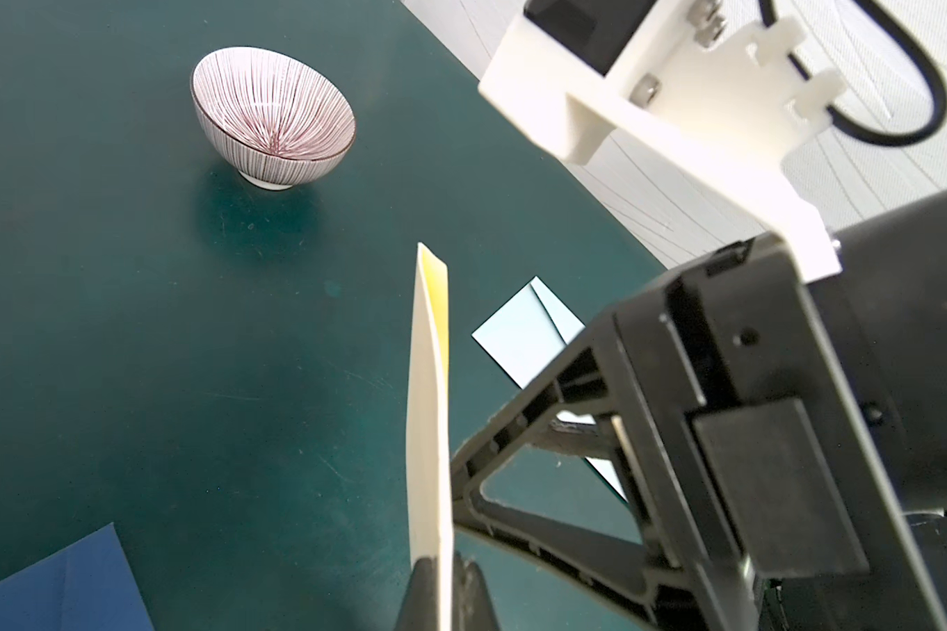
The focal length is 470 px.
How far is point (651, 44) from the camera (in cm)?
9.6
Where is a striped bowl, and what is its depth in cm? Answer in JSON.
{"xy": [274, 114], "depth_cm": 37.6}
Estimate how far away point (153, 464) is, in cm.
23.5
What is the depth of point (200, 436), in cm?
25.1
